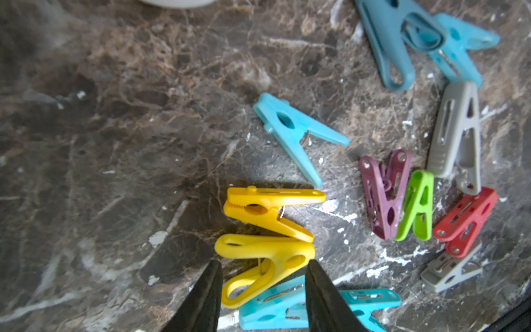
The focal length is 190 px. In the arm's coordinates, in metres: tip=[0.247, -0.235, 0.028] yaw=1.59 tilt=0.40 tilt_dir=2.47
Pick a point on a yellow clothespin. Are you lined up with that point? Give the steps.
Yellow clothespin: at (266, 258)
Spot straight below the gripper: (260, 264)
Offset right in the picture ≈ 0.004 m
Offset up in the picture ≈ -0.001 m
Picture right, in the arm's axes = (cos(yaw), sin(yaw)) = (cos(1.59), sin(1.59)) = (-0.019, 1.000)
Picture up, in the arm's axes = (-sin(yaw), cos(yaw)) = (-1.000, -0.019)
Move = offset right × picture right + offset up × picture up = 0.004 × (-0.019, 1.000) + (-0.001) × (-1.000, -0.019) = (0.001, 0.004) m
Target = tip + move = (0.247, -0.235) + (0.001, 0.004) = (0.248, -0.231) m
Distance to move = √(0.001² + 0.004²) = 0.004 m
Lined up (within 0.02 m)? 0.004 < 0.02, so yes
